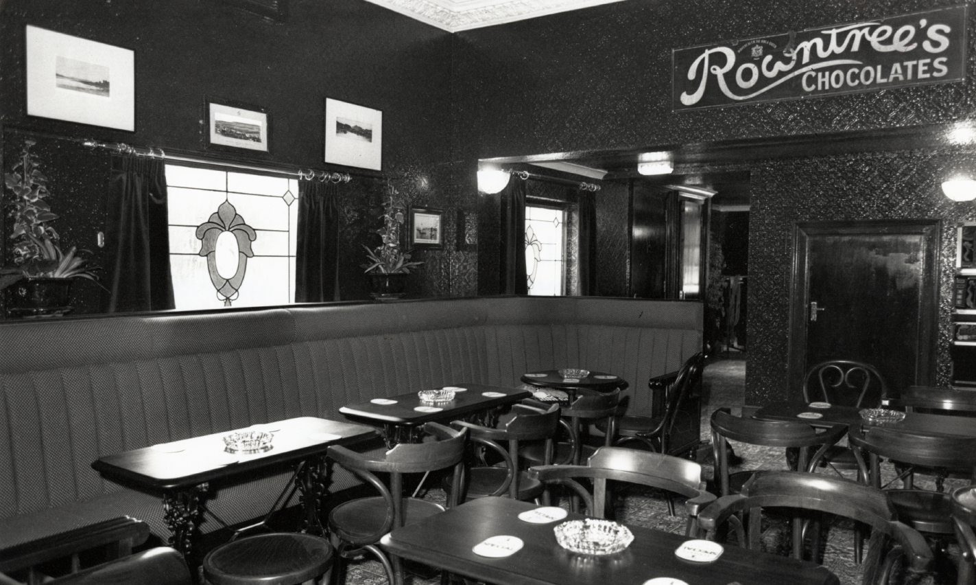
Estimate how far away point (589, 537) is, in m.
1.939
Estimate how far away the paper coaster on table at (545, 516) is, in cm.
220.7
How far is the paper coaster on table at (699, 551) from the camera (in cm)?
193.5
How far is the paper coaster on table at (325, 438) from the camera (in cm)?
323.0
